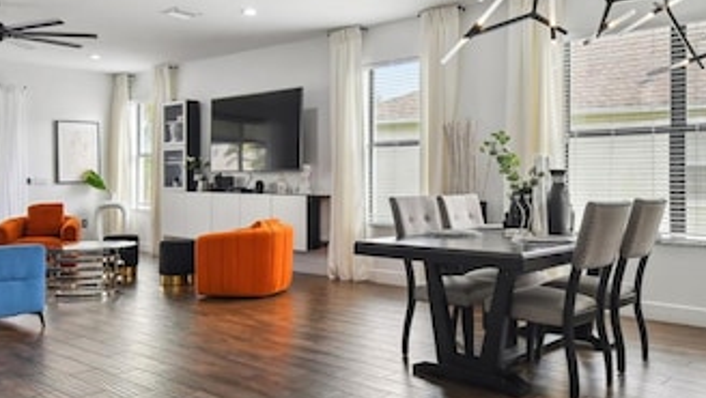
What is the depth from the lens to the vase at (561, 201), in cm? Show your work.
Edges: (557, 169), (560, 234)
Real size parallel to the image plane ≈ 40.1 cm
Apparent size = √((560 - 557)² + (234 - 169)²) = 65 px
Focal length ≈ 640 px
Depth = focal length × real size / apparent size = 640 × 40.1 / 65 = 394.8 cm
